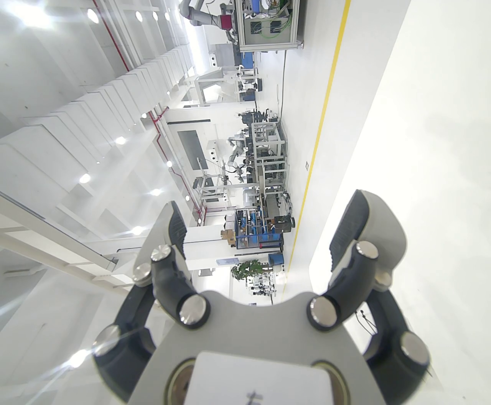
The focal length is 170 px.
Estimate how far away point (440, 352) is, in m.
0.221
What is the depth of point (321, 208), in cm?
235.6
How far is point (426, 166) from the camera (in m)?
0.224
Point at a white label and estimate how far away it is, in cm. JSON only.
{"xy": [222, 379], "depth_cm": 4.5}
